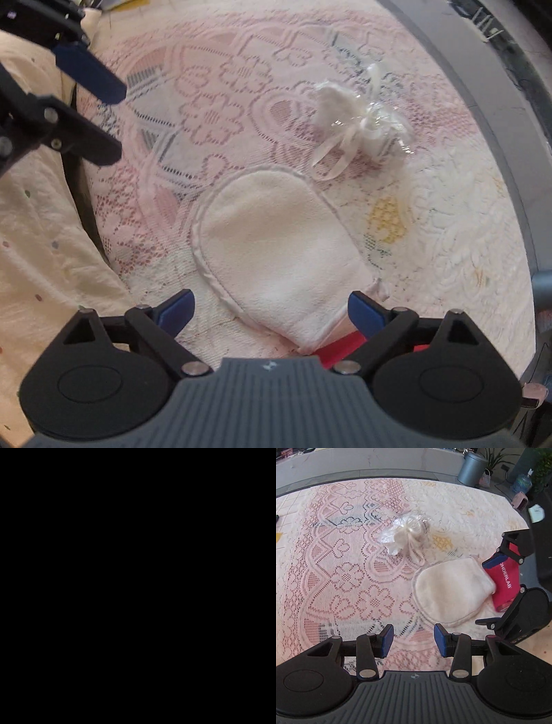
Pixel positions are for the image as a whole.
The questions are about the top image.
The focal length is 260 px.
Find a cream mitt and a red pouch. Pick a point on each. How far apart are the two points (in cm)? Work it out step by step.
Cream mitt: pixel (276, 255), depth ~ 21.0 cm
Red pouch: pixel (340, 344), depth ~ 20.4 cm
Difference in the image plane ~ 9.7 cm
Depth difference = 21.0 - 20.4 = 0.6 cm
Distance = sqrt(difference in the image plane**2 + depth difference**2) = sqrt(9.7**2 + 0.6**2) = 9.7 cm
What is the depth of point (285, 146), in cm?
23.5
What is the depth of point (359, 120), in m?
0.20
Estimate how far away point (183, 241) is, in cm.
20.3
